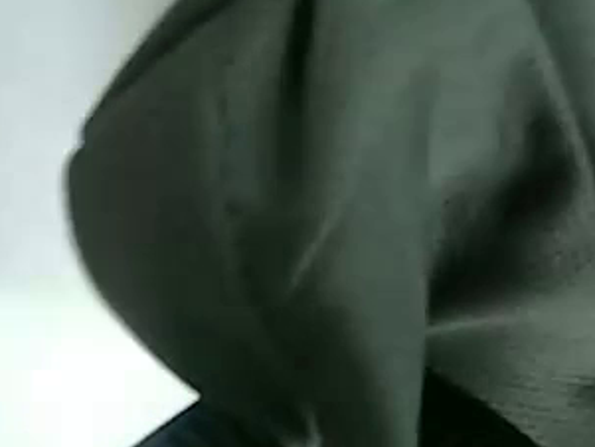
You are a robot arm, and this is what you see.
| pixel (572, 442) camera range | 13.4 centimetres. |
| depth of pixel (522, 86) | 11.6 centimetres. |
| pixel (54, 139) distance to camera | 12.2 centimetres. |
| camera-to-pixel (167, 446) distance | 10.7 centimetres. |
